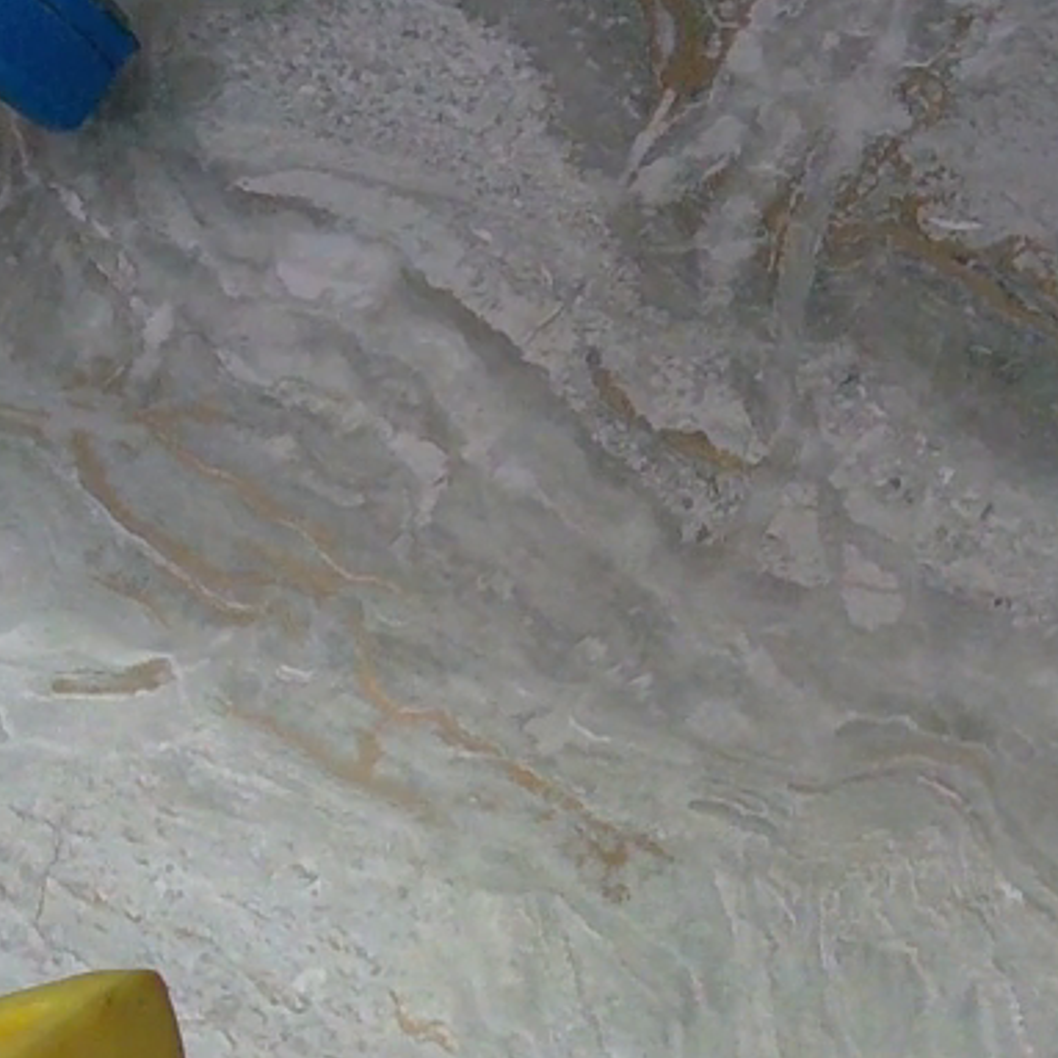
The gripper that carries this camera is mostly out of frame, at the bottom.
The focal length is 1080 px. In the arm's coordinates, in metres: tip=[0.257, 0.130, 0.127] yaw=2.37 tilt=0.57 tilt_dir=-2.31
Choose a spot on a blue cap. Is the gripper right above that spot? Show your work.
Blue cap: pixel (9, 15)
Where the gripper would land: (690, 874)
Error right in the picture ≈ -0.119 m
Error up in the picture ≈ 0.157 m
Picture right, in the arm's axes = (cos(yaw), sin(yaw)) = (cos(2.37), sin(2.37)) = (-0.717, 0.697)
Picture up, in the arm's axes = (-sin(yaw), cos(yaw)) = (-0.697, -0.717)
Move = error right × picture right + error up × picture up = -0.119 × (-0.717, 0.697) + 0.157 × (-0.697, -0.717) = (-0.024, -0.196) m
New position = tip + move = (0.257, 0.130) + (-0.024, -0.196) = (0.233, -0.066) m
Length of the move = √((-0.024)² + (-0.196)²) = 0.197 m
Lined up (within 0.02 m)? 0.197 ≥ 0.02, so no
